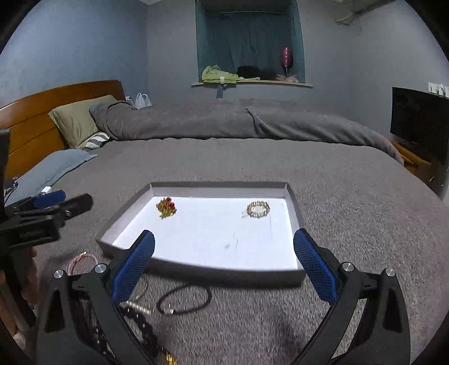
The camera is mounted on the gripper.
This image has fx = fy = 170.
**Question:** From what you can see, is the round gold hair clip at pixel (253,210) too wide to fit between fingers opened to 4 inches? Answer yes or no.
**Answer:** No

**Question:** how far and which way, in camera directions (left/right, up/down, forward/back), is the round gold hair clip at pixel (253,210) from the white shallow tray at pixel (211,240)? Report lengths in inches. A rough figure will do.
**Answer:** right: 3; up: 1; forward: 2

